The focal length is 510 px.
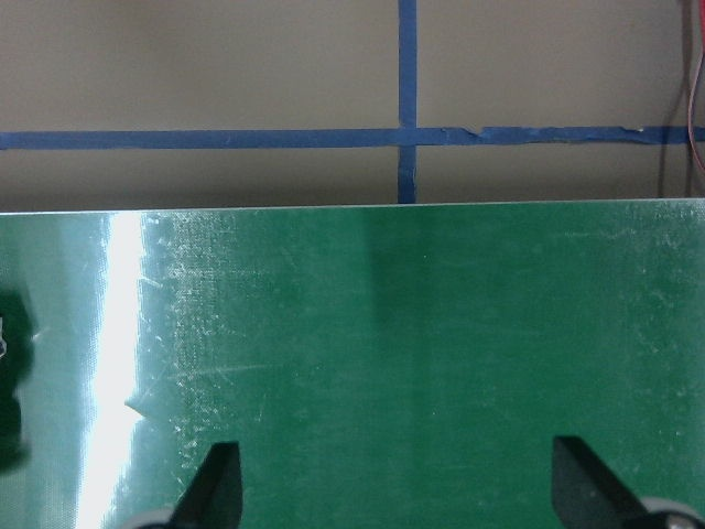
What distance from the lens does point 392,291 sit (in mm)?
225

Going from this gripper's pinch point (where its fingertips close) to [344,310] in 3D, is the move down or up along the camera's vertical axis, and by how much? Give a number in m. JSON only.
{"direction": "up", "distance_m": 0.038}

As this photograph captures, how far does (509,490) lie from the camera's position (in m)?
0.23

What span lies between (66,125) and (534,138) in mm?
262

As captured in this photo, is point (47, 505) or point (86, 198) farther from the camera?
point (86, 198)

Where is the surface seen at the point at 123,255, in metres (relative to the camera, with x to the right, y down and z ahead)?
(-0.101, -0.004, 0.224)

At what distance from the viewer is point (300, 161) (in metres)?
0.29

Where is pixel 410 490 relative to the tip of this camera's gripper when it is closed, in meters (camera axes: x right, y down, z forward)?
(0.013, 0.043, 0.067)

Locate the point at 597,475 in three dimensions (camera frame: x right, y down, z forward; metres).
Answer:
(0.057, 0.050, 0.120)

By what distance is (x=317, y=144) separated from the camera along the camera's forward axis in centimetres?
28.7

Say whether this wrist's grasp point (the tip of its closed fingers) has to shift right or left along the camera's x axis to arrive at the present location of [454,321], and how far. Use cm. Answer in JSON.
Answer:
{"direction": "right", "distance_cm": 3.2}

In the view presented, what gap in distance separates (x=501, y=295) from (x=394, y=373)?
0.190ft

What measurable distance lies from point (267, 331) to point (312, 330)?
0.02 m

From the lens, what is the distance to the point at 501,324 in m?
0.23

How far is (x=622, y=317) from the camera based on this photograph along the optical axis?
0.23 m

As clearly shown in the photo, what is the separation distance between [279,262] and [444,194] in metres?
0.11

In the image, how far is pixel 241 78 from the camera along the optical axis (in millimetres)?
285

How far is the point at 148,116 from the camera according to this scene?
0.939 ft

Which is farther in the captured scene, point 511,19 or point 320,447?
point 511,19

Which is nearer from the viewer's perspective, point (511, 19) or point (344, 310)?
point (344, 310)

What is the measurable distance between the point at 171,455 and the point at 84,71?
213 mm

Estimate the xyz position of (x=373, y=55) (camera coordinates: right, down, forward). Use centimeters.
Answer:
(1.1, -11.6, 28.4)

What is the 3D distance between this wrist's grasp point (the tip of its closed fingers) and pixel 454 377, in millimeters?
75

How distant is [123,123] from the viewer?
0.29 meters

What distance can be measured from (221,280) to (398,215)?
0.270 ft
